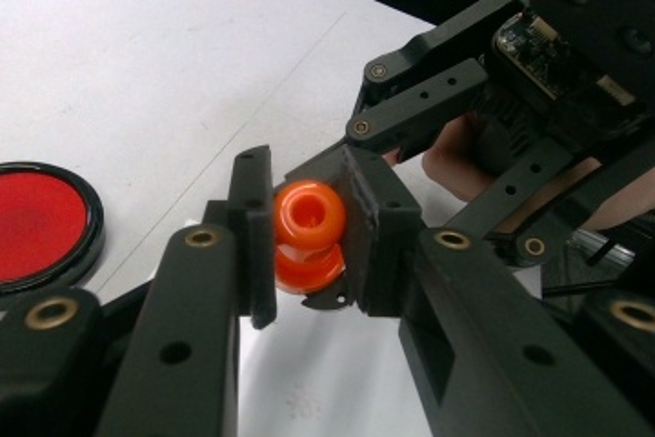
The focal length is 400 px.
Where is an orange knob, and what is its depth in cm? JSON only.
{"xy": [308, 212], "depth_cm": 10.6}
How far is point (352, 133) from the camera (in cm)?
13.0
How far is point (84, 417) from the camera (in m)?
0.057
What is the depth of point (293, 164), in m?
0.238
